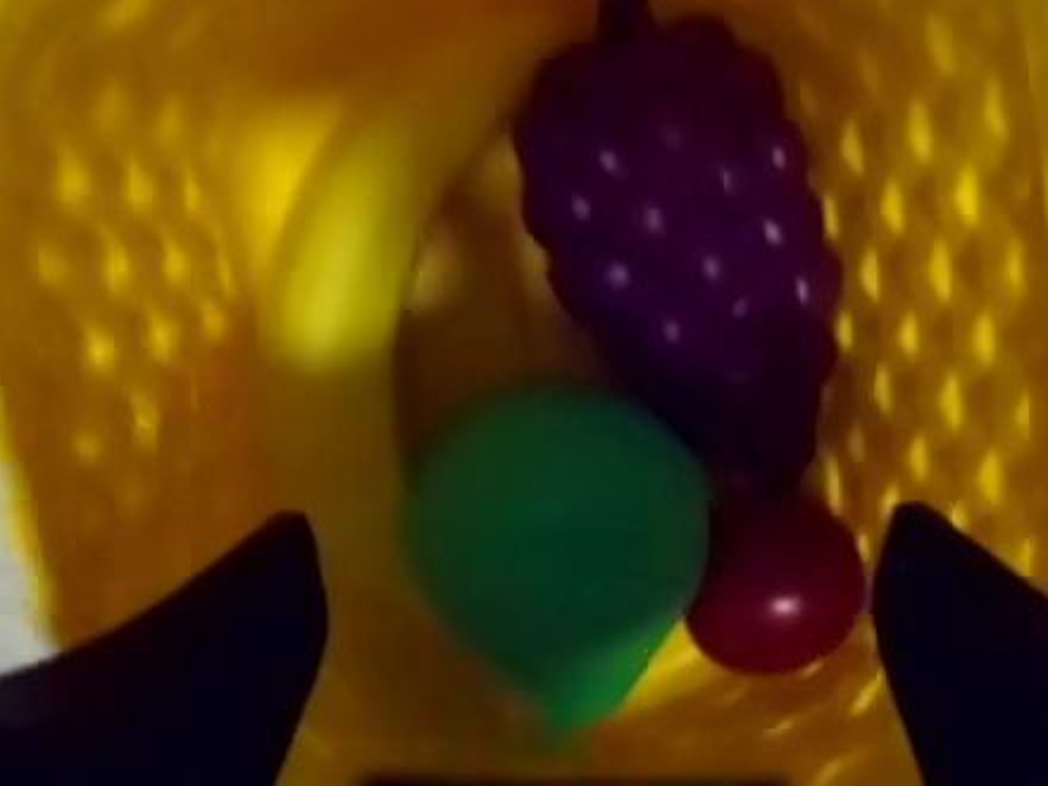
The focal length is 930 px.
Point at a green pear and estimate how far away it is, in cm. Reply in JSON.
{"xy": [553, 529], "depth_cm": 16.6}
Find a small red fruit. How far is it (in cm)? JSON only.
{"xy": [777, 587], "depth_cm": 17.8}
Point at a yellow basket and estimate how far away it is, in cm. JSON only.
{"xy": [96, 248], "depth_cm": 12.7}
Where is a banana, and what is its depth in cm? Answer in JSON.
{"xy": [339, 248], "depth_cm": 17.0}
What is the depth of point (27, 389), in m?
0.11
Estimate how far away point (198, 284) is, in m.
0.15
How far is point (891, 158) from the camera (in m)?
0.18
